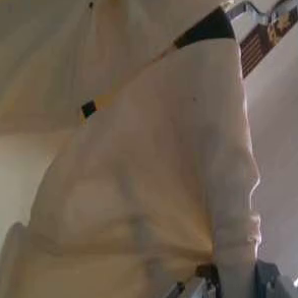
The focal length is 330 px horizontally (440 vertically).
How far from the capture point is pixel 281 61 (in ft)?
10.221

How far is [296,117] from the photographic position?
3.543 metres

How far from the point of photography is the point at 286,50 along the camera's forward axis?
305.5 cm

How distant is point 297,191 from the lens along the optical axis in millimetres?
3290

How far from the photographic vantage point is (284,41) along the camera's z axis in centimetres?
296.6
